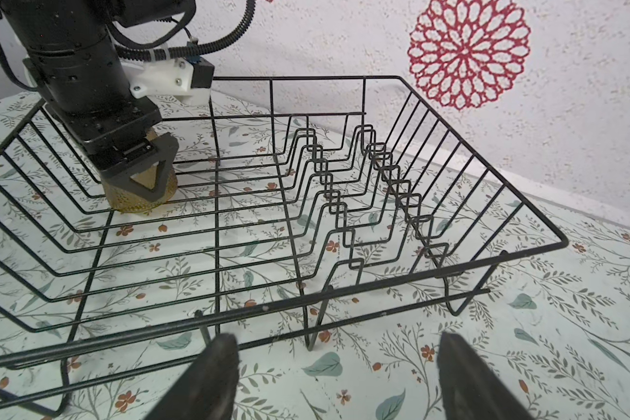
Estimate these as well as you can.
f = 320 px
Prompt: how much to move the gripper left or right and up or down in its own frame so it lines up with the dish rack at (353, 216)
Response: Right 0.017 m, then down 0.153 m

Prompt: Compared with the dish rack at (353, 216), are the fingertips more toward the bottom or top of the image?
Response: Bottom

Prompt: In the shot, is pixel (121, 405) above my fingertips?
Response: No

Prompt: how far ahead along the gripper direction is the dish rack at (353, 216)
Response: About 0.291 m

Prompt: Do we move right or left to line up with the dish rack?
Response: Right

